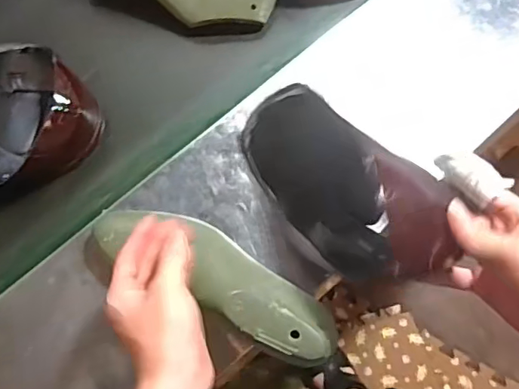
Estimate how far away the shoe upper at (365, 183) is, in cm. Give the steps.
Endpoints: (247, 119), (453, 263)
Real span ≈ 25.5 cm
Span in pixels = sqrt((453 - 247)^2 + (263 - 119)^2) = 251 px
Focal length ≈ 530 px
Distance from the camera = focal length * real span / span in pixels = 530 * 25.5 / 251 = 53.8 cm
